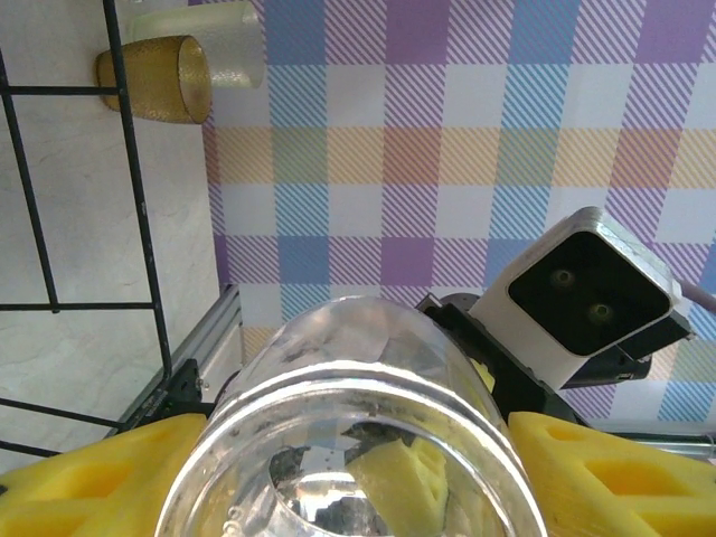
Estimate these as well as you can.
Depth of pixel (88, 385) from the viewer? (Unit: cm) Answer in JSON.
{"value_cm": 37.3}
In this photo, does pixel (491, 307) lie less than 40 cm from the point the shot was taken from? Answer in JSON.
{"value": true}
Work out how far pixel (48, 386) is from pixel (52, 426). (Unit: cm) Answer in JSON.
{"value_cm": 3.2}
